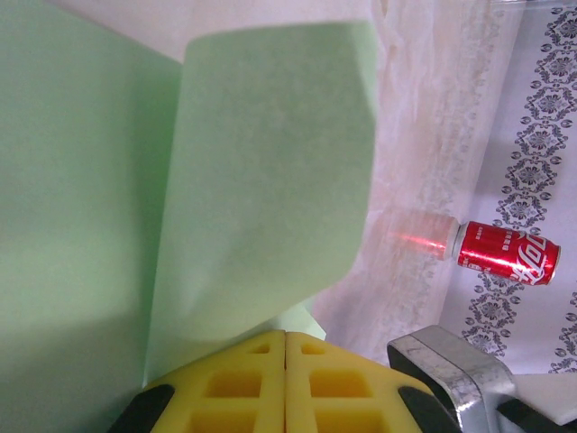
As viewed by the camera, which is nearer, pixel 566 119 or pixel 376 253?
pixel 376 253

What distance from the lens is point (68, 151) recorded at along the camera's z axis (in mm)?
45

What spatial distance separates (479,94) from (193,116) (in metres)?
0.370

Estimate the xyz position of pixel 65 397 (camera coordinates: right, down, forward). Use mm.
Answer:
(-32, 27, 52)

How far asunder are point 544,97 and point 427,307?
1.426 feet

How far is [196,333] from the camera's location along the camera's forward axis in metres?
0.069

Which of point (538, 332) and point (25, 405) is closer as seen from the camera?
point (25, 405)

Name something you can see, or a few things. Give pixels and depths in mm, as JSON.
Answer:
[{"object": "can", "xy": [505, 253], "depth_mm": 455}, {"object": "sheet", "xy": [270, 181], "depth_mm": 63}]

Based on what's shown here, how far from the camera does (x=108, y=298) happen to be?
0.055 m

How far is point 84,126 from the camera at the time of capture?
4.6 centimetres

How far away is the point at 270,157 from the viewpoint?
6.1 centimetres

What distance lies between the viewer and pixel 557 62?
22.40 inches

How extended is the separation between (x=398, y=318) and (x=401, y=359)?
0.141 metres

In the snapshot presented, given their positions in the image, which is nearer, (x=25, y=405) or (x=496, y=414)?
(x=25, y=405)

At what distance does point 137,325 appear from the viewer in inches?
2.38

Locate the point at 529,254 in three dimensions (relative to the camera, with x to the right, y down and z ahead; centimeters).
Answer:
(31.1, 4.4, 44.2)

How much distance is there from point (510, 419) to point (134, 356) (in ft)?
0.347

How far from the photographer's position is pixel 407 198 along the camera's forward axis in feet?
0.653
